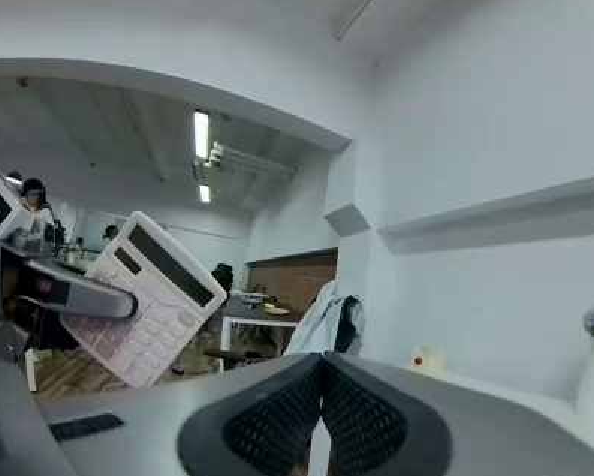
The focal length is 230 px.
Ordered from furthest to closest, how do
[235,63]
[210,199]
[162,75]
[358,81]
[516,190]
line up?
[210,199], [358,81], [235,63], [162,75], [516,190]

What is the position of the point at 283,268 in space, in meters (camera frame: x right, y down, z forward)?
(-0.206, 0.458, 3.375)

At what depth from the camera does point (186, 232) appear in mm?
5354

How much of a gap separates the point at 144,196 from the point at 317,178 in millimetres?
4819

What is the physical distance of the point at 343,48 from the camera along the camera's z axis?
160.1cm

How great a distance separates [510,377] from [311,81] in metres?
2.030

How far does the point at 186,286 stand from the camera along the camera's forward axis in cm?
19.1

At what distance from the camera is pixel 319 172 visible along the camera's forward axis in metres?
2.546

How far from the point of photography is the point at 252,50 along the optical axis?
1293 mm

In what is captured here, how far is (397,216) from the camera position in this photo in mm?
1188

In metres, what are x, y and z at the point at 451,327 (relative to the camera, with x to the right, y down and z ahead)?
(0.725, 0.430, 0.879)

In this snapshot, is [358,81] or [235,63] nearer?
[235,63]

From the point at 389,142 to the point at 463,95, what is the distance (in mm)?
563

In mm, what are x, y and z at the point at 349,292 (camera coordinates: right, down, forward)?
(246, 261, 1033)

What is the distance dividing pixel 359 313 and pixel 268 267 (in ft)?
10.315

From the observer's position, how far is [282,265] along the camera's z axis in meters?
3.473

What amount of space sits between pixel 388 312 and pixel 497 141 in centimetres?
110.2

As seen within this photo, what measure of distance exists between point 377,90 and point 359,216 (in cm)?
116.5

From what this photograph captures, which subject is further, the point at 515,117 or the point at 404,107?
the point at 404,107

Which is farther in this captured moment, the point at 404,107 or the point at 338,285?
the point at 404,107

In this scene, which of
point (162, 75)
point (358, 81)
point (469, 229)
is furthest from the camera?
point (358, 81)

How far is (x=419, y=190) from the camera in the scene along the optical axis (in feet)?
3.466

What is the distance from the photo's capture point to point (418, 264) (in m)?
1.162
